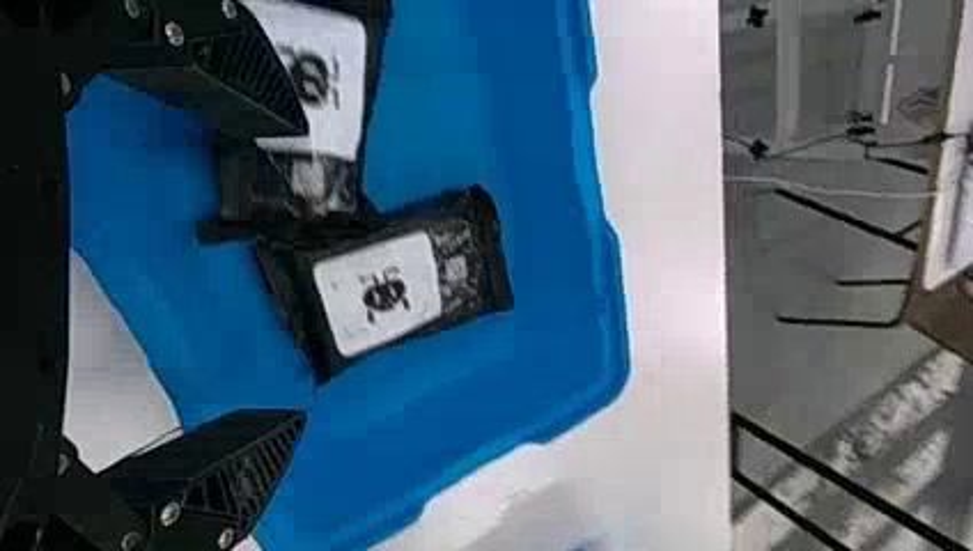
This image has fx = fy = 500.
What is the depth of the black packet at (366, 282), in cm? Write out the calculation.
Physical size ≈ 13.4 cm
Edges: (283, 314), (498, 233)
Size in the image = √((498 − 283)² + (314 − 233)²) = 230 px
Distance from the camera = focal length × physical size ÷ size in the image = 500 × 13.4 ÷ 230 = 29.1 cm
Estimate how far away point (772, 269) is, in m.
1.865
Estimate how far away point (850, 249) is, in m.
2.086
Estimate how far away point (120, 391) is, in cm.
25.2
